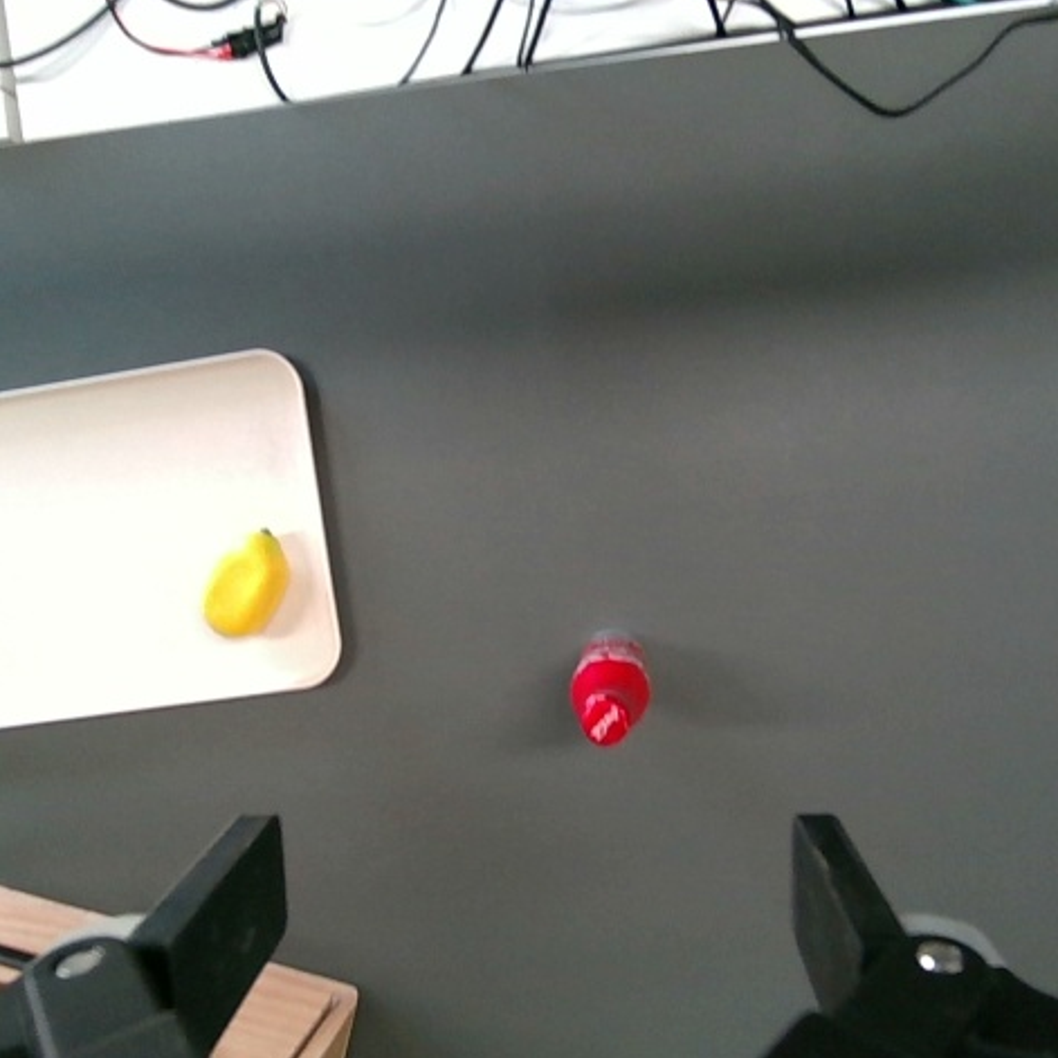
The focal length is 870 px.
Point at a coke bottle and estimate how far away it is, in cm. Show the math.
Position in the image: (609, 692)
Edges: (569, 690), (650, 690)
Span in the image = 650 − 569 = 81 px
Actual span ≈ 5.5 cm
Distance = focal length × actual span / span in the image = 870 × 5.5 / 81 = 59.1 cm
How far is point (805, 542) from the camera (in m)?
0.663
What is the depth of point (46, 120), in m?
0.689
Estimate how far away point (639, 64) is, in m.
0.659
